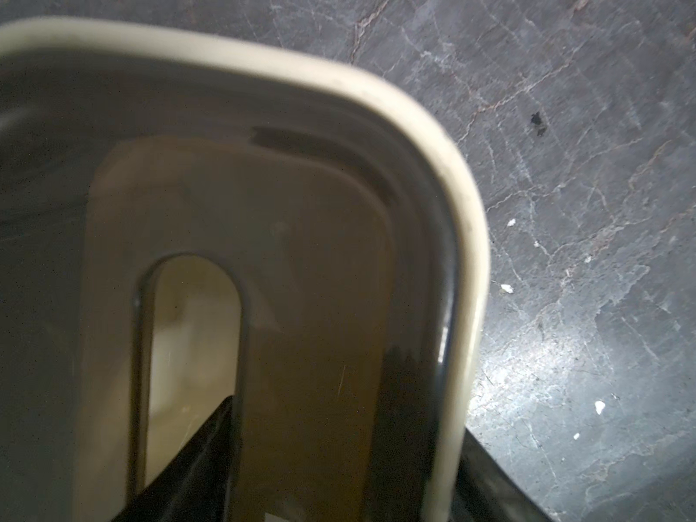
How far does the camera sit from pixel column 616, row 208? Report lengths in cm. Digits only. 12.5
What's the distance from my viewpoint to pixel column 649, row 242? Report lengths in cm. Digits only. 12.8
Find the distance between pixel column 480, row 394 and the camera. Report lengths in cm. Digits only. 13.4
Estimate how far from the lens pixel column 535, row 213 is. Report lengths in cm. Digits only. 12.3
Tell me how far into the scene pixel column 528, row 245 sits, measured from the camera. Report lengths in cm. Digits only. 12.5
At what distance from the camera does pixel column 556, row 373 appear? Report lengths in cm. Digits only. 13.5
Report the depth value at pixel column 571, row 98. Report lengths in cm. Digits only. 11.7
